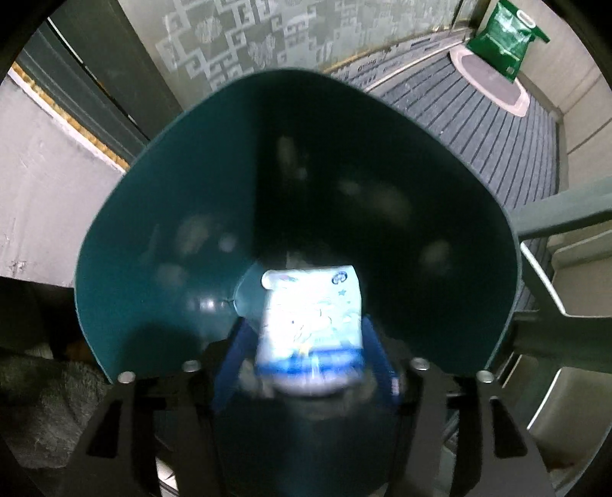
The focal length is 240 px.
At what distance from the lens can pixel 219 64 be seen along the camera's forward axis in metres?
0.17

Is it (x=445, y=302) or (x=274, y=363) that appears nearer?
(x=274, y=363)

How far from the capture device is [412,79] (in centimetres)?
46.6

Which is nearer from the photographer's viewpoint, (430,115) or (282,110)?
(282,110)

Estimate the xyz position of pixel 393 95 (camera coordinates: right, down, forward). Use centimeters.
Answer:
(22.0, -40.3, 45.2)

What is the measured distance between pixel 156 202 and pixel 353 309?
0.484 feet

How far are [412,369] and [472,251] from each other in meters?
0.11

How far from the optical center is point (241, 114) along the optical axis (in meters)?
0.14

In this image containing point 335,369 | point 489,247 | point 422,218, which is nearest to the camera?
point 335,369

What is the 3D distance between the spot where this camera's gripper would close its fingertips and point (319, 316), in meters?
0.02

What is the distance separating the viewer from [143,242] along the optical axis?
0.15 meters

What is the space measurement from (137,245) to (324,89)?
0.17 meters

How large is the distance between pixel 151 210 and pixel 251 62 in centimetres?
20.7

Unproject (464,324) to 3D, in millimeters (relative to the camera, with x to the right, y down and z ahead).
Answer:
(107, 44, 127)

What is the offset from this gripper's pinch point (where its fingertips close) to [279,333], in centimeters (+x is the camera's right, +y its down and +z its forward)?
(-1.3, -0.1, -2.3)

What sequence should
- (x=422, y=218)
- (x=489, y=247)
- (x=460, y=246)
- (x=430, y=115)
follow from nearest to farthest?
(x=489, y=247) < (x=460, y=246) < (x=422, y=218) < (x=430, y=115)

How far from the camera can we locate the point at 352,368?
0.301ft

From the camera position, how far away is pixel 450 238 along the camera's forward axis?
0.15m

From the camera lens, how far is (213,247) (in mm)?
253

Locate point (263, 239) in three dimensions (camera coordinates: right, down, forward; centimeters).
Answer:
(-6.3, -2.7, 35.7)

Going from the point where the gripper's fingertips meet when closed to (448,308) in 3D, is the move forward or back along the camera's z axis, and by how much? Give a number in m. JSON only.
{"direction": "forward", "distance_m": 0.023}

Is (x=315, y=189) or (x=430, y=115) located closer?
(x=315, y=189)

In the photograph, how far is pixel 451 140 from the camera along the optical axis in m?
0.43

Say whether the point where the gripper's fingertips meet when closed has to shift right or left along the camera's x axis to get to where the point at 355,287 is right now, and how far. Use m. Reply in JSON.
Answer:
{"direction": "right", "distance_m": 0.026}

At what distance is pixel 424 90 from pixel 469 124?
15.5 centimetres

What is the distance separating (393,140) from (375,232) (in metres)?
0.12

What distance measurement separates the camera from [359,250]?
293 millimetres
